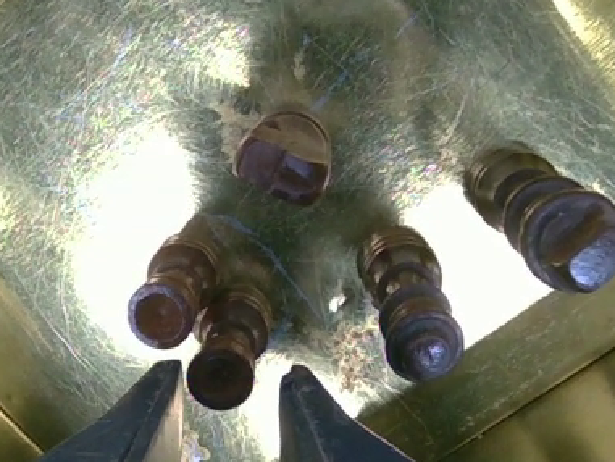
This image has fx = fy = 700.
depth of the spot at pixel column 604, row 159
Roughly 15.4cm from the viewpoint.
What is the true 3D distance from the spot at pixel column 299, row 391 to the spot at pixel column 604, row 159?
About 8.3cm apart.
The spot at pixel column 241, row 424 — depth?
Maybe 17.0cm.
